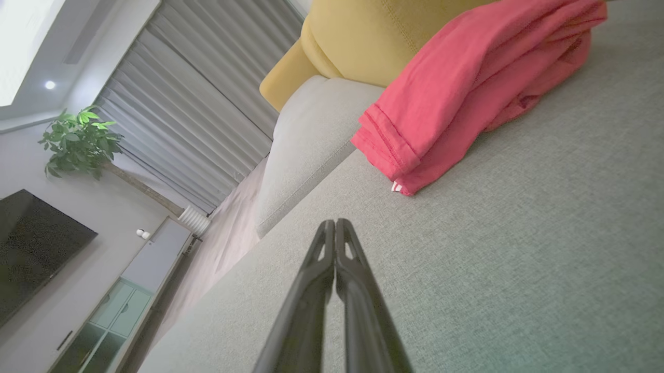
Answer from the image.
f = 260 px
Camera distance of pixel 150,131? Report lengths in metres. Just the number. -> 3.5
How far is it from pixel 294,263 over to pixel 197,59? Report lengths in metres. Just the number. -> 3.9
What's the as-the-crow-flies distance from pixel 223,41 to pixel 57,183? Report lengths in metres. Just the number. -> 2.5
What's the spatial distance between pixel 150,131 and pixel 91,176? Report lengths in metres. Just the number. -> 1.0
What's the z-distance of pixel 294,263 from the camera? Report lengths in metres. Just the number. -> 0.3
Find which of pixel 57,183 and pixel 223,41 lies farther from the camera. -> pixel 223,41
